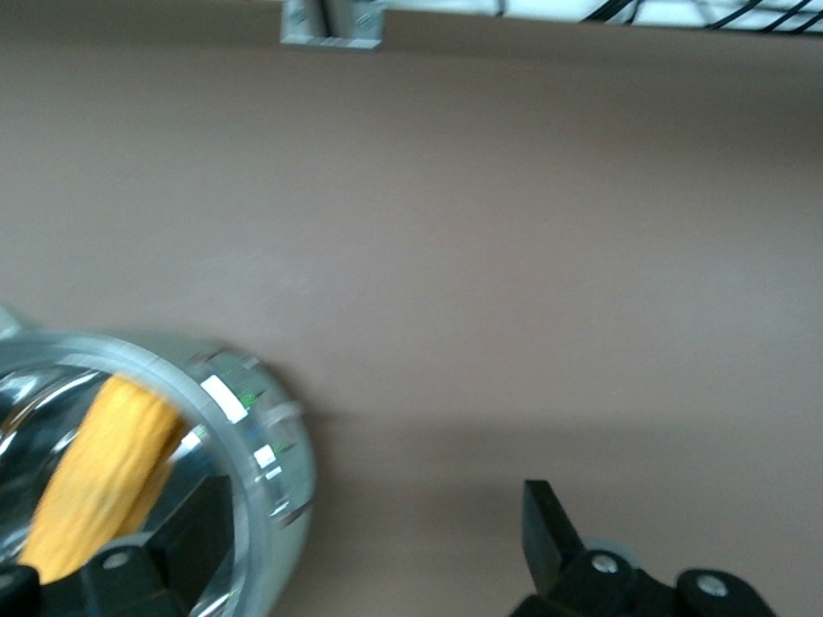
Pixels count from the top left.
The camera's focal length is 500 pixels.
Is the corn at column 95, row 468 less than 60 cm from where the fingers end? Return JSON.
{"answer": true}
